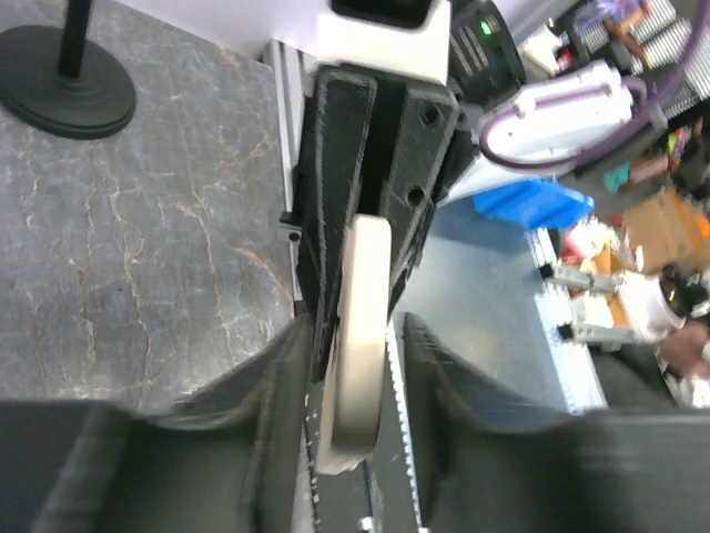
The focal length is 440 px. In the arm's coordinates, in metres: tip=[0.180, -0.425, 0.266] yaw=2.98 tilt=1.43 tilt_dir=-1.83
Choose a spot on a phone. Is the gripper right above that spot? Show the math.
Phone: at (359, 334)
Spot straight below the gripper: (322, 342)
Error right in the picture ≈ -0.015 m (measured in the arm's xy plane; from this camera angle, the point appears right of the landing spot)
Error up in the picture ≈ -0.015 m
Picture right, in the arm's axes = (cos(yaw), sin(yaw)) = (cos(2.98), sin(2.98)) = (-0.987, 0.161)
Picture up, in the arm's axes = (-sin(yaw), cos(yaw)) = (-0.161, -0.987)
Move = error right · picture right + error up · picture up = -0.015 · (-0.987, 0.161) + (-0.015) · (-0.161, -0.987) = (0.017, 0.012) m
Goal = tip + move = (0.180, -0.425) + (0.017, 0.012) = (0.197, -0.413) m
Length of the move = √(0.017² + 0.012²) = 0.021 m
Lined up (within 0.02 m)? 0.021 ≥ 0.02, so no
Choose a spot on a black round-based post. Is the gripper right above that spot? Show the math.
Black round-based post: at (67, 88)
Spot straight below the gripper: (322, 342)
Error right in the picture ≈ -0.152 m
Error up in the picture ≈ 0.266 m
Picture right, in the arm's axes = (cos(yaw), sin(yaw)) = (cos(2.98), sin(2.98)) = (-0.987, 0.161)
Picture up, in the arm's axes = (-sin(yaw), cos(yaw)) = (-0.161, -0.987)
Move = error right · picture right + error up · picture up = -0.152 · (-0.987, 0.161) + 0.266 · (-0.161, -0.987) = (0.107, -0.287) m
Goal = tip + move = (0.180, -0.425) + (0.107, -0.287) = (0.287, -0.712) m
Length of the move = √(0.107² + (-0.287)²) = 0.306 m
Lined up (within 0.02 m)? 0.306 ≥ 0.02, so no
